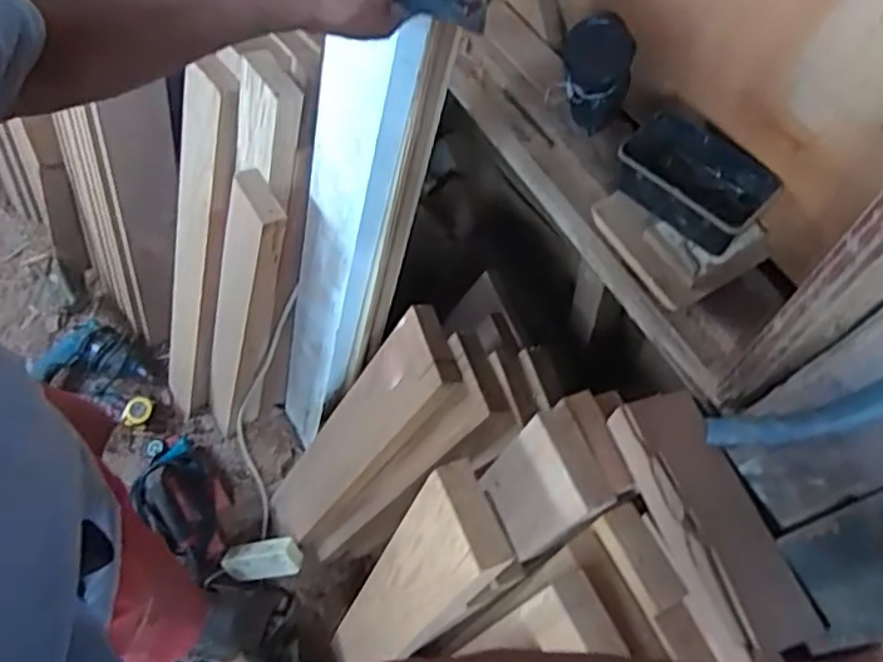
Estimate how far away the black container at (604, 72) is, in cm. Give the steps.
Edge pixels: (595, 13), (607, 126)
True size ≈ 12.8 cm
Size in pixels = √((607 - 595)² + (126 - 13)²) = 114 px
Focal length ≈ 710 px
Distance = focal length × true size / size in pixels = 710 × 12.8 / 114 = 79.7 cm
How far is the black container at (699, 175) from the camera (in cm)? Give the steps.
Edge pixels: (632, 134), (753, 222)
True size ≈ 14.8 cm
Size in pixels = √((753 - 632)² + (222 - 134)²) = 150 px
Distance = focal length × true size / size in pixels = 710 × 14.8 / 150 = 70.1 cm
